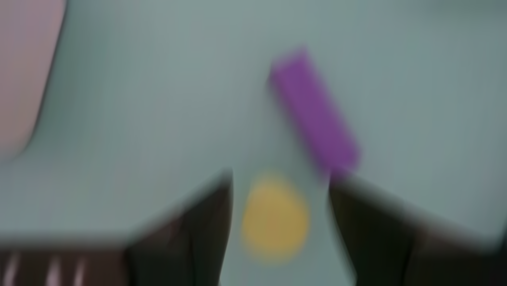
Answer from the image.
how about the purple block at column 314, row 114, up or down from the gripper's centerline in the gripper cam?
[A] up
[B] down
A
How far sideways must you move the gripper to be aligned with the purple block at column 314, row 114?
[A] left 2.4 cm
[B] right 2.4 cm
B
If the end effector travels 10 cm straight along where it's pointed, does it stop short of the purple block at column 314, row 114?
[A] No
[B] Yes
A
